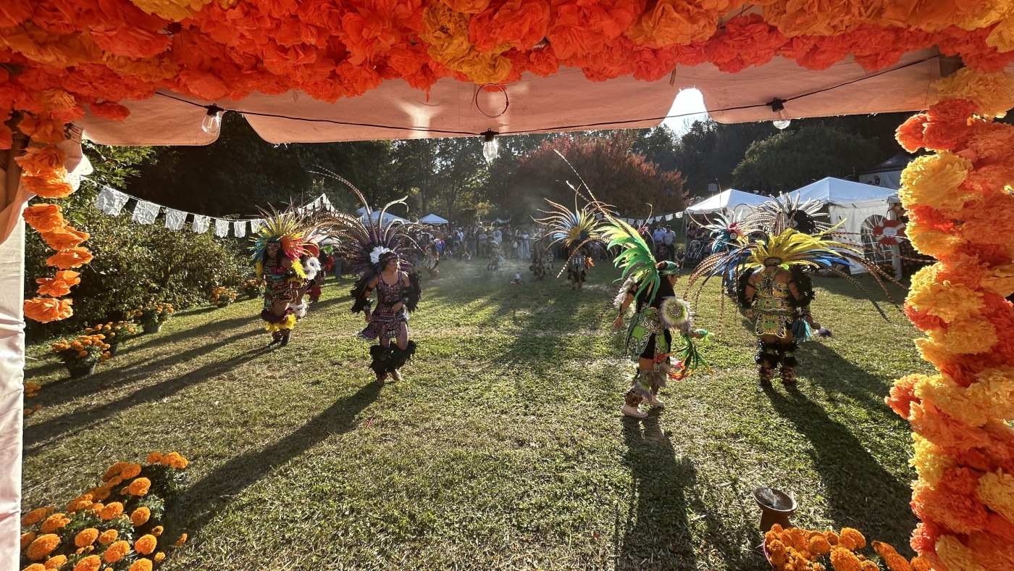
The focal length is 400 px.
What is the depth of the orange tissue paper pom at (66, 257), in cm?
278.9
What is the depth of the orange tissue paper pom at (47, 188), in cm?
243.6
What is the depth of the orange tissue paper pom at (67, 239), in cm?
273.4
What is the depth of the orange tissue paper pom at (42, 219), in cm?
263.1
